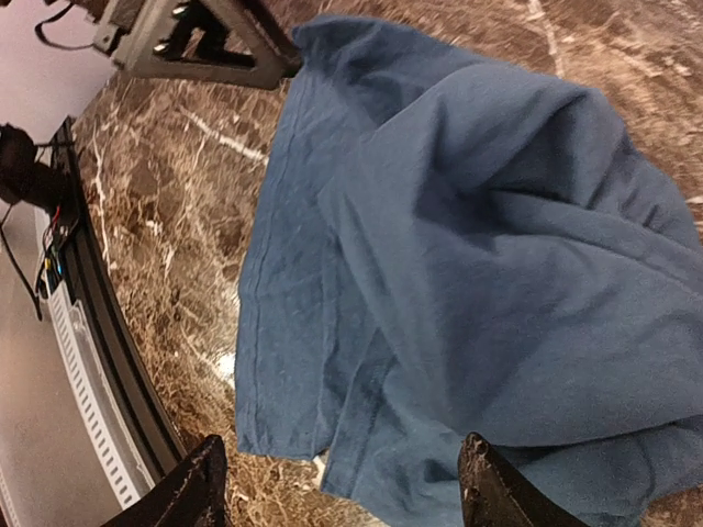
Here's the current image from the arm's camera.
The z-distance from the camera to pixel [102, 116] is 18.6in.
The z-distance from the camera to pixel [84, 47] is 18.2in.
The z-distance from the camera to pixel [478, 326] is 5.8in.
